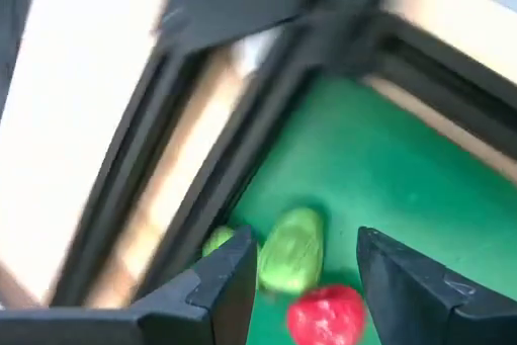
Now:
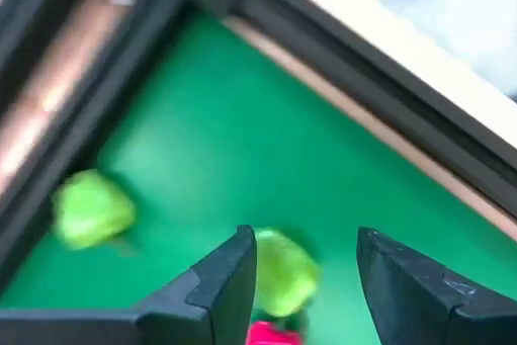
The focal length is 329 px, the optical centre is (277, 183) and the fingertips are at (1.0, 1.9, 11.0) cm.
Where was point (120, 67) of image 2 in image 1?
[259, 123]
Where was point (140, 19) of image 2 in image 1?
[269, 87]
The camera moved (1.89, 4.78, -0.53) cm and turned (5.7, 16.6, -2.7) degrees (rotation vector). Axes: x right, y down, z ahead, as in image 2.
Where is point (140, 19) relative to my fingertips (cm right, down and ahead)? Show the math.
In image 1: (269, 87)
Lens distortion: small
Without the rotation = (269, 87) rotated by (-5.7, -16.6, 2.7) degrees = (176, 116)
Shift in y = 116 - 19 = 97 px
Pixels from centre = 116 - 183 = -67 px
Depth = (focal length × move down - pixels from centre × move ahead) / shift = (329 × 4.78 - (-67) × (-0.53)) / 97 = (1572.62 - 35.51) / 97 = 1537.11 / 97 = 15.8 cm
Right of the camera = (x - centre x) × depth / focal length = (140 - 277) × 15.8 / 329 = -6.6 cm
Down from the camera = (y - centre y) × depth / focal length = (19 - 183) × 15.8 / 329 = -7.9 cm
From the fingertips = (right, down, depth) - fingertips = (-6.6, -7.9, 15.8) - (1.0, 1.9, 11.0) = (-7.6, -9.8, 4.8) cm
Between the fingers? no
